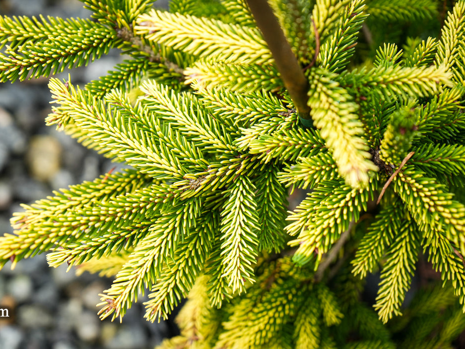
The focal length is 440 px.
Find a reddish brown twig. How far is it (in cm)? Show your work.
Position in the image: (393, 175)
Endpoints: (375, 203), (411, 151)
Span in the image = sqrt((411 - 375)^2 + (203 - 151)^2) = 63 px
Physical span ≈ 2.6 cm
Depth = focal length * physical span / span in the image = 440 * 2.6 / 63 = 18.2 cm
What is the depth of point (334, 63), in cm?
18.8
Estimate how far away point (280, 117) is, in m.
0.202
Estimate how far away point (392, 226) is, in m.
0.216
